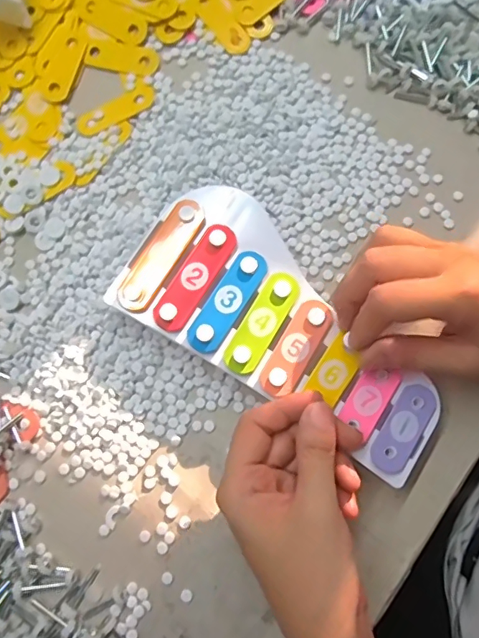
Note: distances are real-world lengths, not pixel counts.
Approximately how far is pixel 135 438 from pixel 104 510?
5.1cm

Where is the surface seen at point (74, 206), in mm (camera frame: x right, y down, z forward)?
(-126, -86, 378)

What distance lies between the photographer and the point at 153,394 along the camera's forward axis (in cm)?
35.1

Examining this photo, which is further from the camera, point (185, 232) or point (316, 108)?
point (316, 108)

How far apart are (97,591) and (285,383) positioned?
18.7 cm

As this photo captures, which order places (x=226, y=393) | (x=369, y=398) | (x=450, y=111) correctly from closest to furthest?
(x=369, y=398) < (x=226, y=393) < (x=450, y=111)

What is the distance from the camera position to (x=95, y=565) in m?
0.331

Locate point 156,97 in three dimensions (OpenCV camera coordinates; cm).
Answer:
(-6.6, -17.6, 39.3)

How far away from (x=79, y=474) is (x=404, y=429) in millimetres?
219

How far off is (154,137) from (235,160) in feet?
0.219

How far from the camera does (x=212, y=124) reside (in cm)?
38.4

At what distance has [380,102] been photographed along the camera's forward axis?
39.0 centimetres

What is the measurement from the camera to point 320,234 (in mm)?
368

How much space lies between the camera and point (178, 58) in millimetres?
400

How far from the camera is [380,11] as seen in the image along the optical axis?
395 millimetres

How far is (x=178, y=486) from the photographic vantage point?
1.114ft

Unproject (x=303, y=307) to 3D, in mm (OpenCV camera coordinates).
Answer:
(42, -7, 322)

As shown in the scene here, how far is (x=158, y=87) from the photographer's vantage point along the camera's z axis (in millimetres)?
395

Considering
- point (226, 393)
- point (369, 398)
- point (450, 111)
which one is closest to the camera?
point (369, 398)

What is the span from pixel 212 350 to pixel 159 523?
124mm

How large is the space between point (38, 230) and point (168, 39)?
188 millimetres

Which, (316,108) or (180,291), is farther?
(316,108)

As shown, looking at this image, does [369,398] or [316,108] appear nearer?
[369,398]
